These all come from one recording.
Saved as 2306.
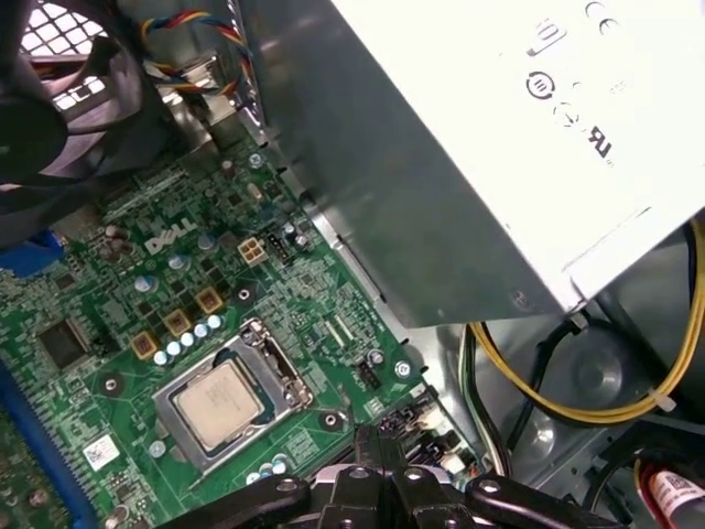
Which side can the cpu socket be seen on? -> left
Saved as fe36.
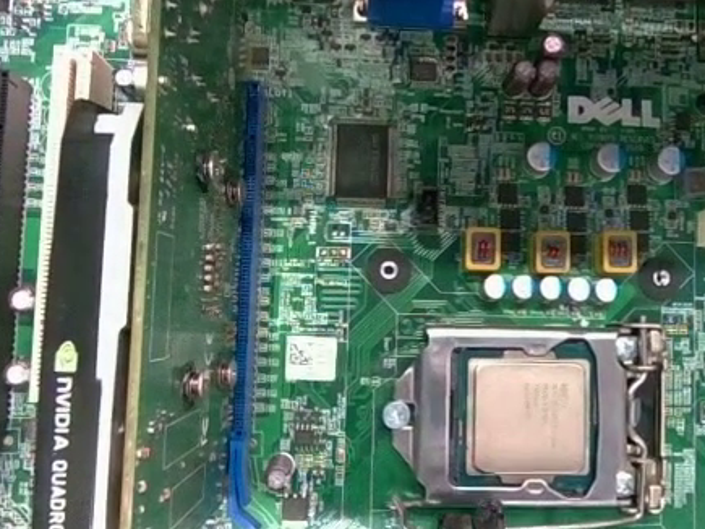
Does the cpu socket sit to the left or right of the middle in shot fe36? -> right
